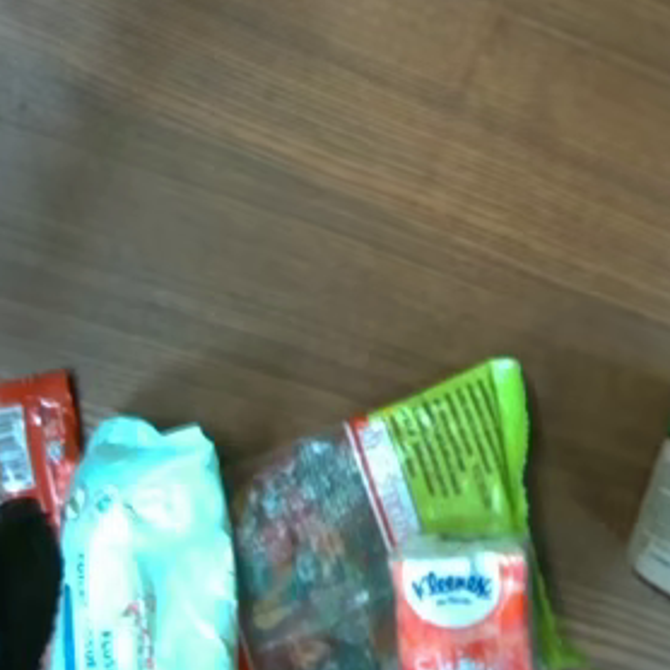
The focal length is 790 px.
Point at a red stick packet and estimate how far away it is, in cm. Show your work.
Pixel: (30, 418)
Opposite edges: (22, 380), (52, 521)
Size in pixels = sqrt((52 - 22)^2 + (521 - 380)^2) = 144 px
True size ≈ 5.7 cm
Distance = focal length * true size / size in pixels = 790 * 5.7 / 144 = 31.3 cm
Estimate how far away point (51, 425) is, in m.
0.311
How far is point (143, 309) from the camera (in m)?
0.322
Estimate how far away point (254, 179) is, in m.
0.331
